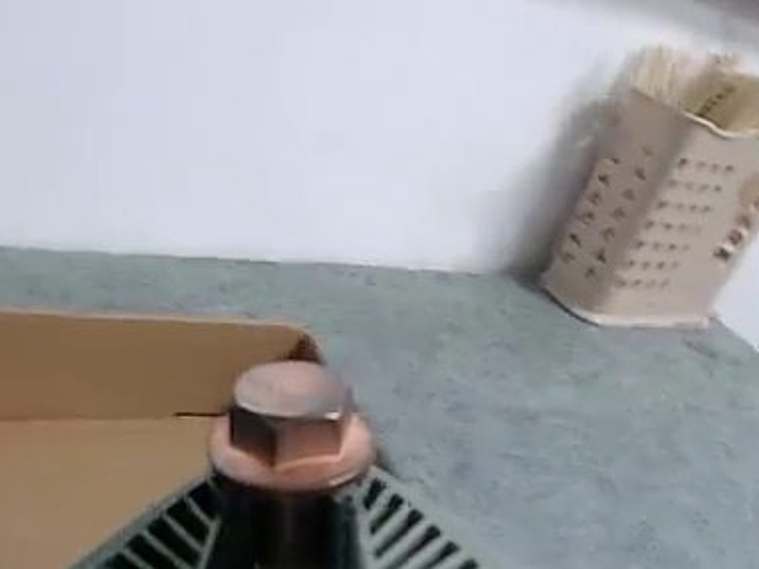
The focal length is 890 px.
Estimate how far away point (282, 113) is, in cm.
53.5
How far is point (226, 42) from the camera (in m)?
0.494
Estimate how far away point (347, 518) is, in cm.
11.2
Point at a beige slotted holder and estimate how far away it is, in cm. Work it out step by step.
Location: (706, 141)
Edge pixels: (630, 324), (735, 67)
Size in the image = √((735 − 630)² + (324 − 67)²) = 278 px
True size ≈ 21.4 cm
Distance = focal length × true size / size in the image = 890 × 21.4 / 278 = 68.5 cm
